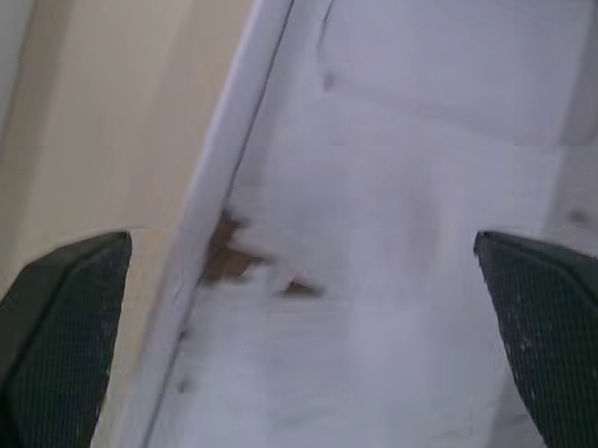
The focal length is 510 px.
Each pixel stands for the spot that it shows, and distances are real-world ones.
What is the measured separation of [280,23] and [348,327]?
0.257 ft

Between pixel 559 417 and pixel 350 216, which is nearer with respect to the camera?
pixel 559 417

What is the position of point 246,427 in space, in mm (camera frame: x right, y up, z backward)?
(-13, -50, -124)

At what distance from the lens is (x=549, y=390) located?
0.079 meters

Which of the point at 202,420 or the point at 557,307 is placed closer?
the point at 557,307

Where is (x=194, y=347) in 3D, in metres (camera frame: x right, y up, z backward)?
(-0.026, -0.031, -0.125)

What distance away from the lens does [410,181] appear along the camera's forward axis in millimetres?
129

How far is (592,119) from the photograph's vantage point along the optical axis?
0.434ft

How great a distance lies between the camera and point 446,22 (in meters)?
0.132

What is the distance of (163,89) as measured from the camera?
13.1cm

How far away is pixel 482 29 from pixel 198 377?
0.114 metres

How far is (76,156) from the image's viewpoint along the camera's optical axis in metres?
0.130

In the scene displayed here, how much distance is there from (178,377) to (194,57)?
0.082 meters

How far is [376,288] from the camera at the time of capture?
0.127 m

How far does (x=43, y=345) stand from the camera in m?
0.062

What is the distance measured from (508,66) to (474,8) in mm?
18

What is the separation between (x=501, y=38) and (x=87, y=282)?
11.7 centimetres

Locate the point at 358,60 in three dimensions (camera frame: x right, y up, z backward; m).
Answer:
(0.015, 0.042, -0.131)

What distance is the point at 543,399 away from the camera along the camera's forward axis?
81 mm

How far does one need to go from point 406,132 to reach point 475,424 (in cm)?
7.2

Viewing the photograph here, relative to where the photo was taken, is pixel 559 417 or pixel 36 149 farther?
pixel 36 149
